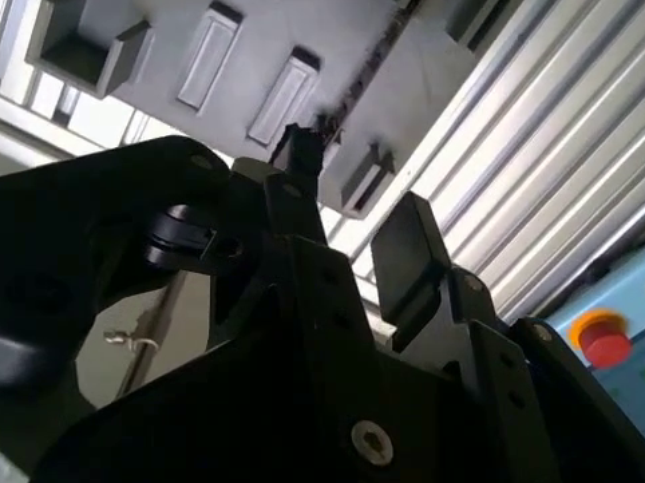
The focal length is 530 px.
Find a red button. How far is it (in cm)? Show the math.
Pixel: (605, 344)
Edge pixels: (596, 322), (614, 364)
Apparent span = √((614 - 596)² + (364 - 322)²) = 46 px
Actual span ≈ 2.9 cm
Distance = focal length × actual span / apparent span = 530 × 2.9 / 46 = 33.4 cm
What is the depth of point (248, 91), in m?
0.291
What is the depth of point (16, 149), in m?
0.317
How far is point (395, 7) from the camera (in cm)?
27.0
